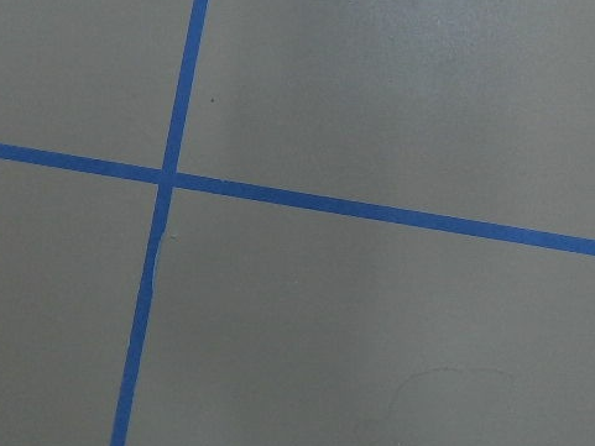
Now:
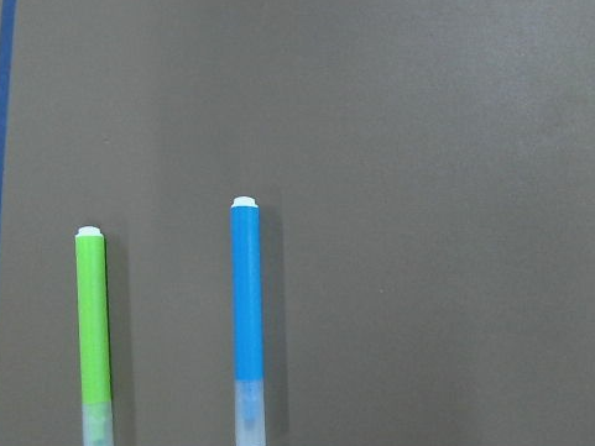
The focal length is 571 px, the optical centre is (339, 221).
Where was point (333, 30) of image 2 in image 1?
out of view
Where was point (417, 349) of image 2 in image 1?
out of view
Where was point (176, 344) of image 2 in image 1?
out of view
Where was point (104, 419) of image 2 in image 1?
out of view
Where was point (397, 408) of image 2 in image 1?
out of view
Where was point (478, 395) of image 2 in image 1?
[16, 102]
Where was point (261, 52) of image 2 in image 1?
out of view
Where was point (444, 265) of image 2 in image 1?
[17, 6]
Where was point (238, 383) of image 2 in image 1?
out of view
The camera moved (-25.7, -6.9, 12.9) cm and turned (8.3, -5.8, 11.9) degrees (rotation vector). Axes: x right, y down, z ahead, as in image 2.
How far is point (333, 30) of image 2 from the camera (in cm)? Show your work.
In image 1: out of view, so can't triangulate
Estimated depth ≈ 33.6 cm
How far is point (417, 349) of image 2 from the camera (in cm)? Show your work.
In image 1: out of view, so can't triangulate
Estimated depth ≈ 29.7 cm
